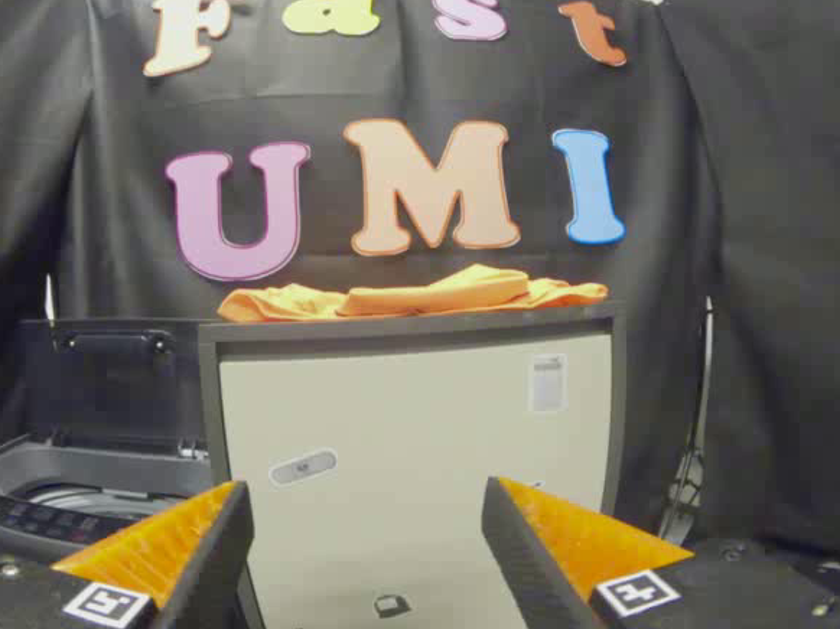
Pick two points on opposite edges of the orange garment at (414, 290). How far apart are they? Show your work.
Real span ≈ 33.6 cm
Endpoints: (223, 301), (566, 283)
Apparent span = √((566 - 223)² + (301 - 283)²) = 343 px
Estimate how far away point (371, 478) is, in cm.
35.4
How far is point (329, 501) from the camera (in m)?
0.349
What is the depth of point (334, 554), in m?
0.344
